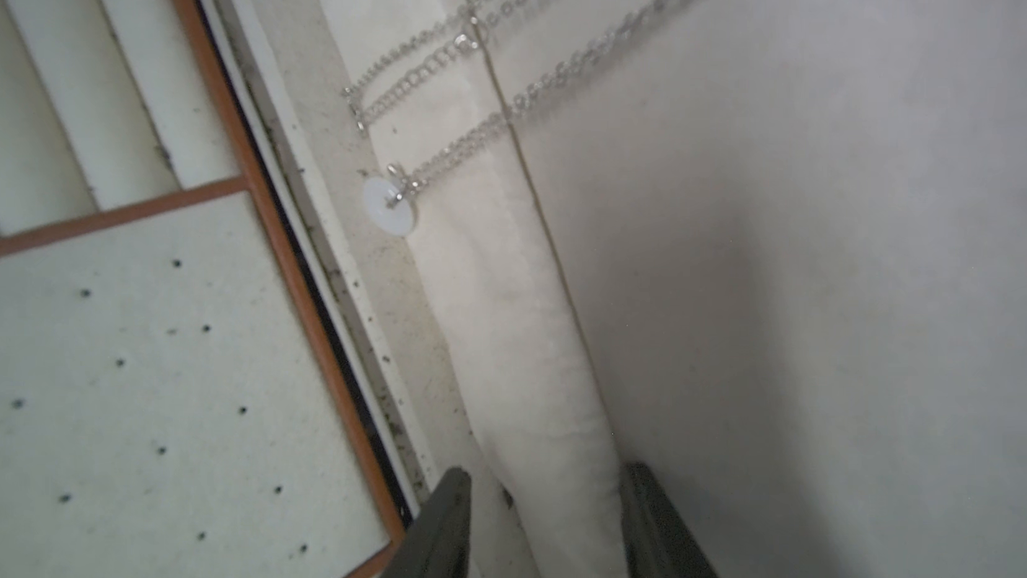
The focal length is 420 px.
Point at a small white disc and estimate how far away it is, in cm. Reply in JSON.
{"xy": [390, 206], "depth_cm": 10.6}
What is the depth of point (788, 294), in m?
0.064
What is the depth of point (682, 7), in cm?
6.2
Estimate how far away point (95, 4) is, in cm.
8.8
